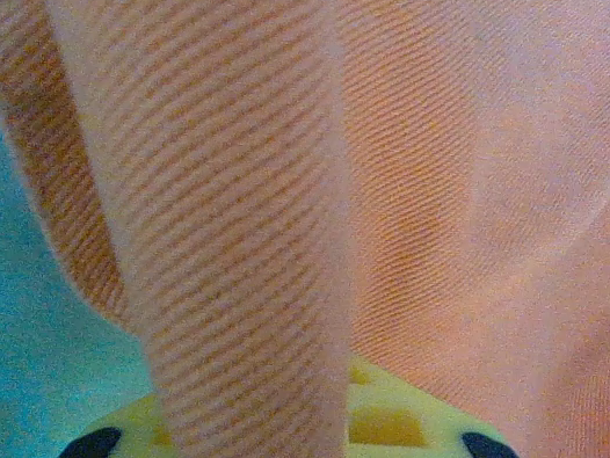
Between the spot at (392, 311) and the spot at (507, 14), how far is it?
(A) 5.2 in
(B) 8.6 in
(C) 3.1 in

C

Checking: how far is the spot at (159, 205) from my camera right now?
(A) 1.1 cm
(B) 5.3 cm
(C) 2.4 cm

B

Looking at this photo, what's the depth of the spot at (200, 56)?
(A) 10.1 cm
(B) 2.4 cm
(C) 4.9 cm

C

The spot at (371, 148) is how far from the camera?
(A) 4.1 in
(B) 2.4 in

A

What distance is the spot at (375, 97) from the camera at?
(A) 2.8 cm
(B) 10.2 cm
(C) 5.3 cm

B

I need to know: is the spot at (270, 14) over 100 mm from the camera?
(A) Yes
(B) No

B

